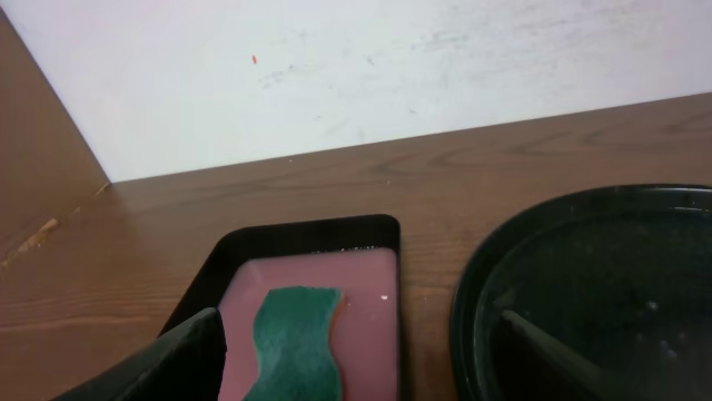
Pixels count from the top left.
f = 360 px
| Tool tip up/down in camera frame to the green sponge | down |
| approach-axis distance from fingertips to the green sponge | 9cm |
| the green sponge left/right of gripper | left |
